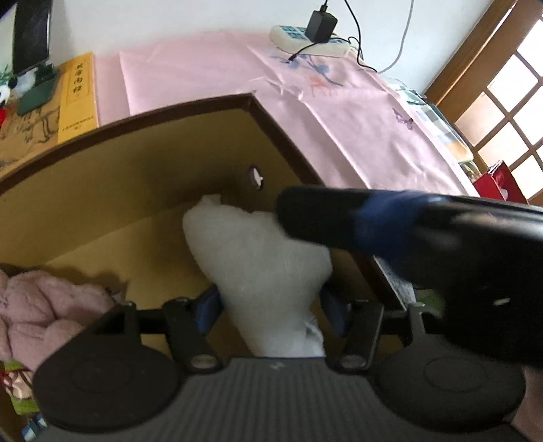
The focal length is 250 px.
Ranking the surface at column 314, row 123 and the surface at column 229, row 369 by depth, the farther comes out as the surface at column 314, row 123.
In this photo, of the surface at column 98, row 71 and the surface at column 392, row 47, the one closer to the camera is the surface at column 98, row 71.
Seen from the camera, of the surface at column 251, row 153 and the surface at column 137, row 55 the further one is the surface at column 137, row 55.
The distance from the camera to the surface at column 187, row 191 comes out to 20.4 cm.
